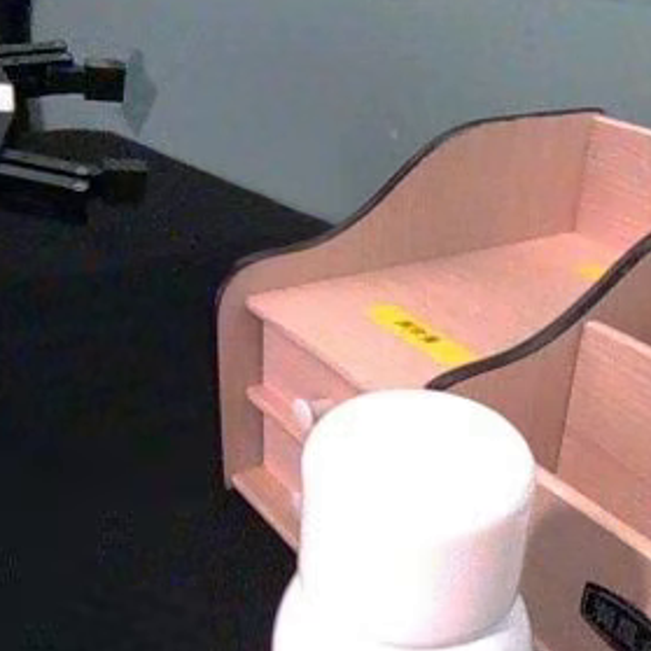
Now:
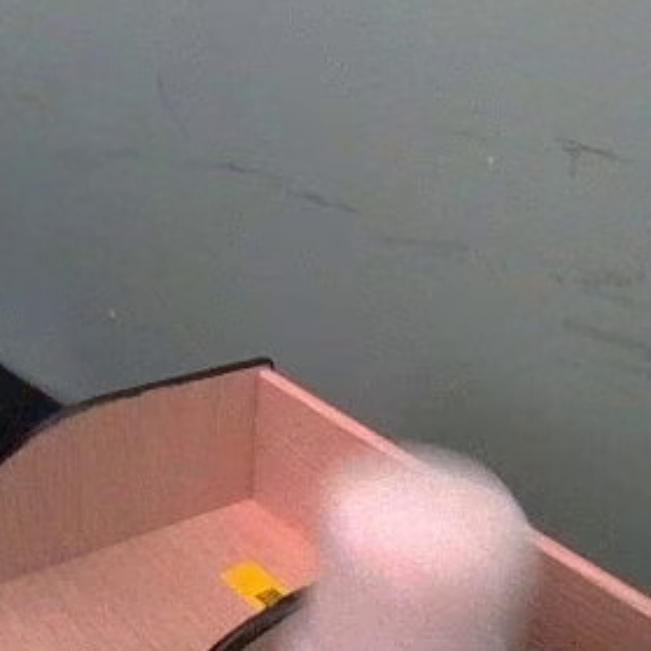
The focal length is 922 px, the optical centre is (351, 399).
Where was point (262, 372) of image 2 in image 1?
[595, 116]
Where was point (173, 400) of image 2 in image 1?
[534, 130]
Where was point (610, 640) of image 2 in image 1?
out of view
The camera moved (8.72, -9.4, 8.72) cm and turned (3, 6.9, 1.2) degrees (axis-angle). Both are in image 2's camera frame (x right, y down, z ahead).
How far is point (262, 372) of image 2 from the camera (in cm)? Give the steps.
Match in image 1: (595, 116)
Lens distortion: small
Without the rotation = (595, 116) rotated by (-3, -6.9, -1.2) degrees = (471, 170)
Shift in x = 471 - 262 = 209 px
Pixels from centre = 471 - 351 = 120 px
Depth = (focal length * move right - pixels from centre * move ahead) / shift = (922 * 8.72 - 120 * 8.72) / 209 = (8039.84 - 1046.4) / 209 = 6993.44 / 209 = 33.5 cm
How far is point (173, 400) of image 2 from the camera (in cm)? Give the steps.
Match in image 1: (534, 130)
Lens distortion: small
Without the rotation = (534, 130) rotated by (-3, -6.9, -1.2) degrees = (414, 183)
Shift in x = 414 - 173 = 241 px
Pixels from centre = 414 - 351 = 63 px
Depth = (focal length * move right - pixels from centre * move ahead) / shift = (922 * 8.72 - 63 * 8.72) / 241 = (8039.84 - 549.36) / 241 = 7490.48 / 241 = 31.1 cm
